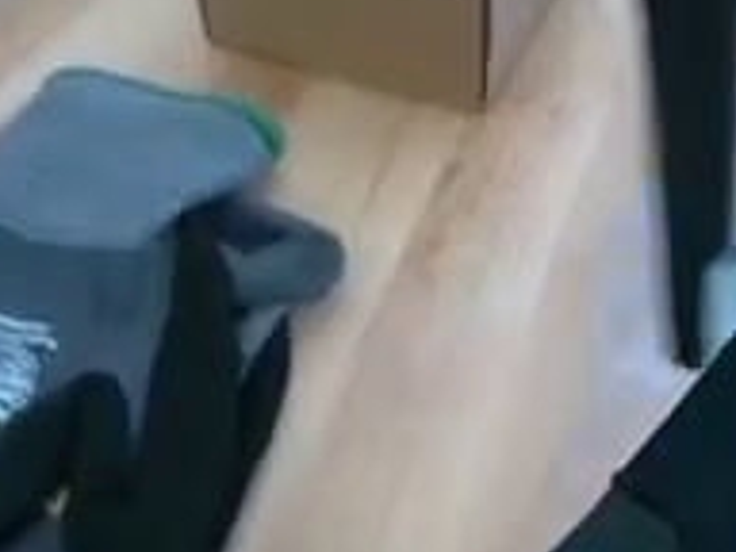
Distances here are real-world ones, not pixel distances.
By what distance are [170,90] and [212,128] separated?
0.022 meters

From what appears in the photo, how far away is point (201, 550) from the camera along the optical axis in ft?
1.017

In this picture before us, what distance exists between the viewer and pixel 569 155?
0.412 m

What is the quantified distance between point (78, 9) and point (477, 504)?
0.827 ft

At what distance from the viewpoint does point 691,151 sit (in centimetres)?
14.2

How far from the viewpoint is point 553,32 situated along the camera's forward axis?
0.458m

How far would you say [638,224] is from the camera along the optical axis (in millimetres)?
388

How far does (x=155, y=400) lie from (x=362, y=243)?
0.082m

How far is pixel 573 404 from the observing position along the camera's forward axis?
13.47 inches

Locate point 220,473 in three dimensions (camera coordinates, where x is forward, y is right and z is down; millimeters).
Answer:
(323, -33, 47)

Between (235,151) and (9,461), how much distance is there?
11.0 centimetres

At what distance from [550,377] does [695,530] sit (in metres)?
0.284

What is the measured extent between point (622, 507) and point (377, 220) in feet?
1.069

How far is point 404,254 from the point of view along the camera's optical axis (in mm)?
385

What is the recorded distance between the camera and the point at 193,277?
361mm

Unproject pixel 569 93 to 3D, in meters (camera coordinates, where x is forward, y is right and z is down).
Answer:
(0.434, 0.071, -0.064)

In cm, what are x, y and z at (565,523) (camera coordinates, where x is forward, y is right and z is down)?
(31.7, 5.0, 6.3)

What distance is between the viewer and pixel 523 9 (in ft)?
1.406
